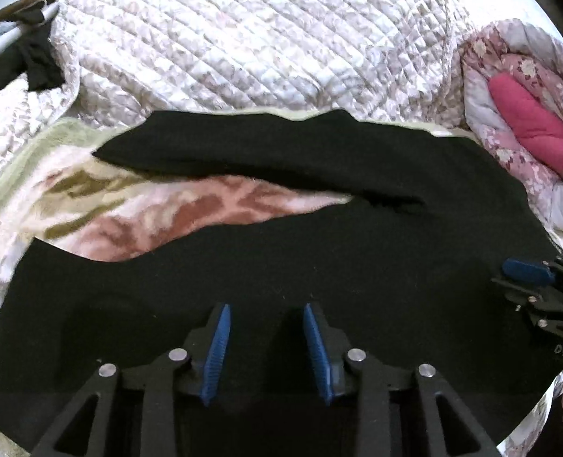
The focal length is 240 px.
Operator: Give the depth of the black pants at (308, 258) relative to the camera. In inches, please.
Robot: 6.0 inches
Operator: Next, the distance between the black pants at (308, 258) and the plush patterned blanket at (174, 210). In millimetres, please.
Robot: 123 millimetres
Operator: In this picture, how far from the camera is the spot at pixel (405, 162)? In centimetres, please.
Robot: 23.3 centimetres
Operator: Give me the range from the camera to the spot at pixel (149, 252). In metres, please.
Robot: 0.154 metres
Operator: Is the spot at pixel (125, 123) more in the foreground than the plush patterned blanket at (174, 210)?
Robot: no
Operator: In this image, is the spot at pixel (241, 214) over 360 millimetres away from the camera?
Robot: no
